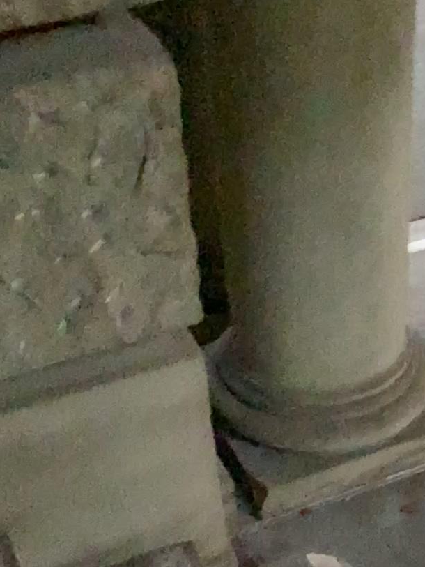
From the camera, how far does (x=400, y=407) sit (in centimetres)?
255

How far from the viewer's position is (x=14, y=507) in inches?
72.6

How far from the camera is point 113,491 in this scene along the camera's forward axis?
190 cm

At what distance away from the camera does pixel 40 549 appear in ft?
6.23

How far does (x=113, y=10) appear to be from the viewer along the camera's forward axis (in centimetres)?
155

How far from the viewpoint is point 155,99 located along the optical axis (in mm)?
1579

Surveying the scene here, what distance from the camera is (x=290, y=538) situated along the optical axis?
2.40m

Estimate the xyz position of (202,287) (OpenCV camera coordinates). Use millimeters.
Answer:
(-22, 10, 2461)

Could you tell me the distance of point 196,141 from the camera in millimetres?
2424

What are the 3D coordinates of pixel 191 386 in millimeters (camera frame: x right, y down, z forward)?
(-35, 174, 1872)

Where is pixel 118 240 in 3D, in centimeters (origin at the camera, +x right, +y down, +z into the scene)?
(-14, -6, 166)

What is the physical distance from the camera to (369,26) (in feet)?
6.93
